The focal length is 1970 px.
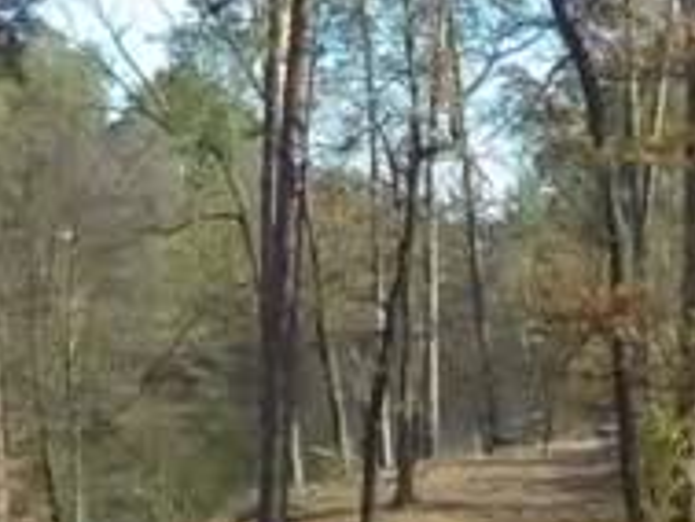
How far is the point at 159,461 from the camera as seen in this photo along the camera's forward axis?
41001 mm

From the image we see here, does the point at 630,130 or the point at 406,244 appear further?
the point at 406,244

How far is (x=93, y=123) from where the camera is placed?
3596 centimetres

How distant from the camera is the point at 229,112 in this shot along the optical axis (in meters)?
29.3

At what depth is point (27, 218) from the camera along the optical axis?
34.5 meters

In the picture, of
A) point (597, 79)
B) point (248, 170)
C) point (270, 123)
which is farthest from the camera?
point (248, 170)

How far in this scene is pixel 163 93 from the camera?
28.4 meters

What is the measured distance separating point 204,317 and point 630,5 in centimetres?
2504

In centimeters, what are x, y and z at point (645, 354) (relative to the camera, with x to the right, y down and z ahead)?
(242, 76, 1589)

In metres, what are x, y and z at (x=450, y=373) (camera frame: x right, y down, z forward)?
(3.12, 3.40, 59.77)

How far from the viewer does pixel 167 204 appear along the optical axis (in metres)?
41.1

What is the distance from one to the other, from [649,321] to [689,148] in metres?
1.45

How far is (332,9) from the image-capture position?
3118 centimetres

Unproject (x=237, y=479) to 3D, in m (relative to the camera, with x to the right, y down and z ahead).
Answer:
(-2.44, 4.88, 44.23)

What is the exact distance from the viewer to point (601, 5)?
58.4 ft

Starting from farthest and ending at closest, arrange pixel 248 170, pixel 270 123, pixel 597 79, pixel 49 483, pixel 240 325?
pixel 240 325 → pixel 248 170 → pixel 49 483 → pixel 270 123 → pixel 597 79

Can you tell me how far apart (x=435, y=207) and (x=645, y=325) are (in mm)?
23852

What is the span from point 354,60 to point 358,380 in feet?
72.6

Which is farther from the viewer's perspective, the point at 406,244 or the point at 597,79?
the point at 406,244

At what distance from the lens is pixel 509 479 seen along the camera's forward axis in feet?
113

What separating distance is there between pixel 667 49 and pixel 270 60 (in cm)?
599

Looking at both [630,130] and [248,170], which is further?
[248,170]

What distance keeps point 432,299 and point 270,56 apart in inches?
633
